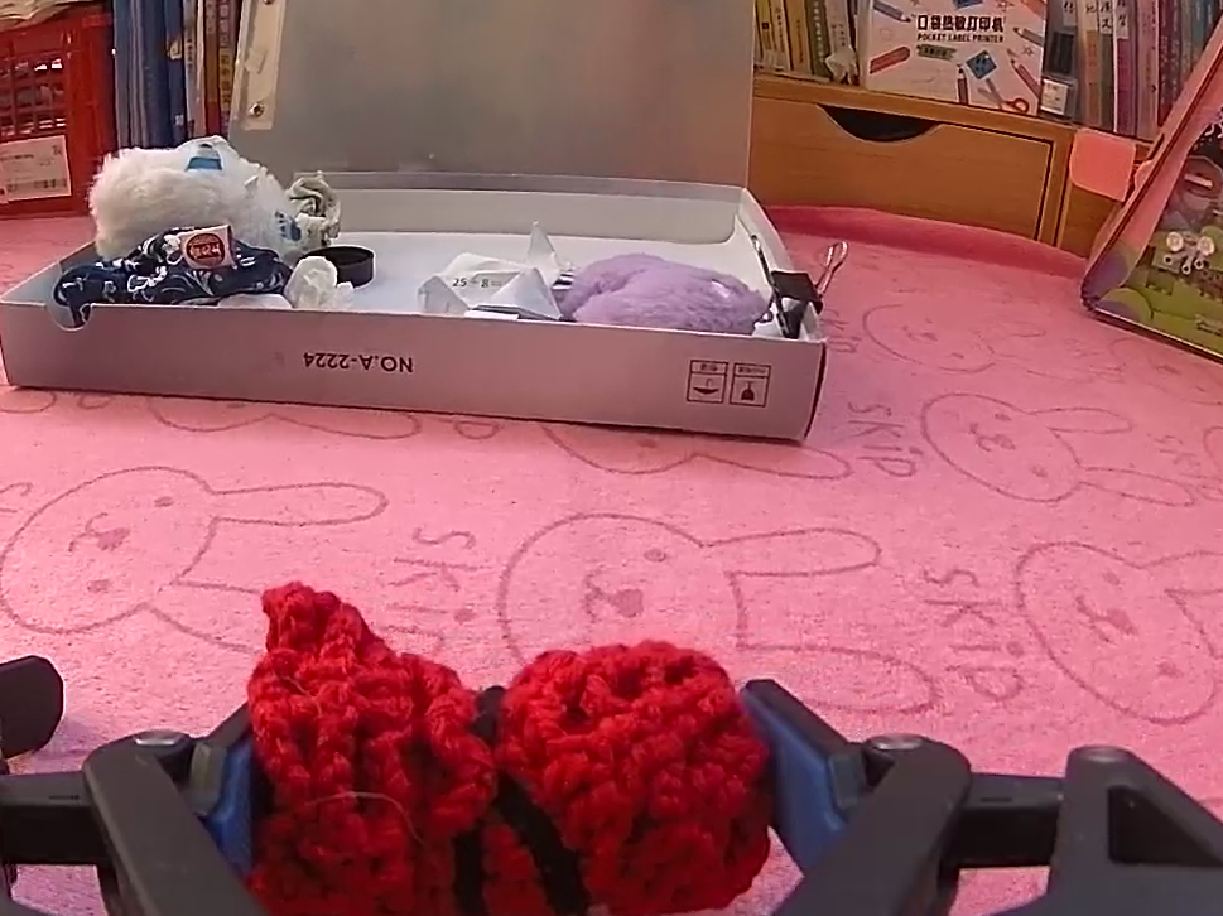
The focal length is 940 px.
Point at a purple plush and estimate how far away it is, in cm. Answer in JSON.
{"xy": [661, 293], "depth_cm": 30.9}
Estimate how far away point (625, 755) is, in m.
0.110
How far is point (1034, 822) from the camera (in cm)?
8.1
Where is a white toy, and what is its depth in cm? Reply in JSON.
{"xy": [200, 186], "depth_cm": 34.6}
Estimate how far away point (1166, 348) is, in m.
0.408
